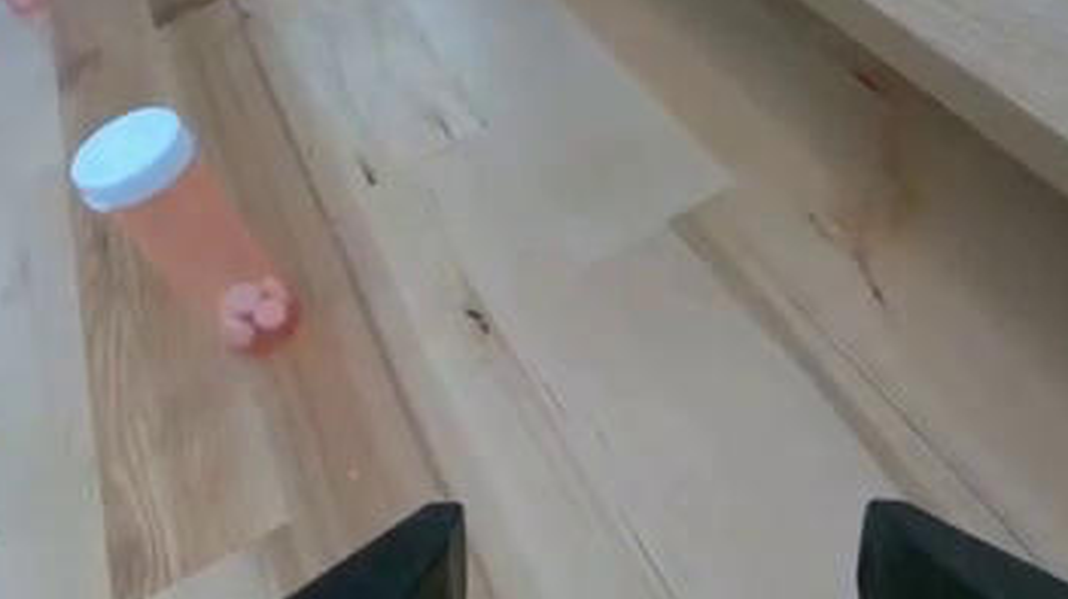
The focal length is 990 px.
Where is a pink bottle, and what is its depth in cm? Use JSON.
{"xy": [144, 177], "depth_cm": 21.5}
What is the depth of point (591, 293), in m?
0.240
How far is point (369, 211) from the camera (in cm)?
28.4
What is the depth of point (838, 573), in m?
0.179
